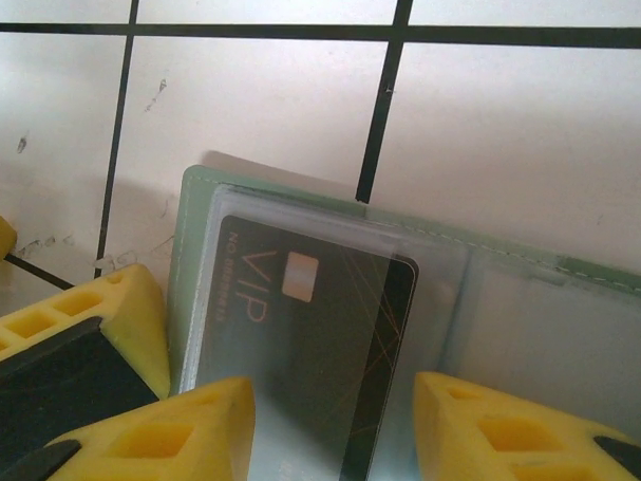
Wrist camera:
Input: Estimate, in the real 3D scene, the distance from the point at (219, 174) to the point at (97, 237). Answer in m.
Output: roughly 0.065 m
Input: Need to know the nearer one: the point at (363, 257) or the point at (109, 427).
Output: the point at (109, 427)
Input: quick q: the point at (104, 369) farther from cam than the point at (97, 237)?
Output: no
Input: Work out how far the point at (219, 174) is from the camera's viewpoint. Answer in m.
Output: roughly 0.127 m
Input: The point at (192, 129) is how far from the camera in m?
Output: roughly 0.133 m
